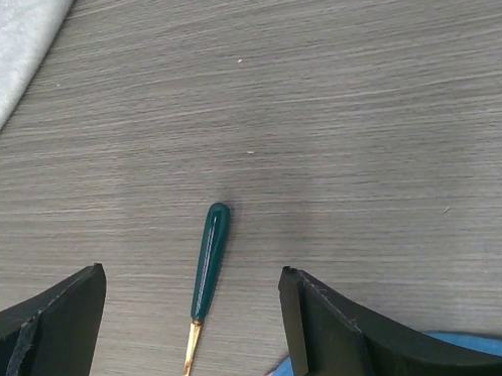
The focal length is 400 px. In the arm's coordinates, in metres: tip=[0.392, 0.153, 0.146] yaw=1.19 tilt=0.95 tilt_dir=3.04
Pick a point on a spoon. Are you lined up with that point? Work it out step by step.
Spoon: pixel (207, 255)
Going straight down, the gripper lands at: (264, 264)
Offset right in the picture ≈ -0.037 m
Offset up in the picture ≈ 0.006 m
Picture right, in the arm's axes = (cos(yaw), sin(yaw)) = (cos(1.19), sin(1.19)) = (0.372, 0.928)
Picture up, in the arm's axes = (-sin(yaw), cos(yaw)) = (-0.928, 0.372)
Move = offset right · picture right + offset up · picture up = -0.037 · (0.372, 0.928) + 0.006 · (-0.928, 0.372) = (-0.019, -0.032) m
Goal = tip + move = (0.392, 0.153) + (-0.019, -0.032) = (0.373, 0.121) m
Length of the move = √((-0.019)² + (-0.032)²) = 0.037 m
Lined up (within 0.02 m)? 0.037 ≥ 0.02, so no
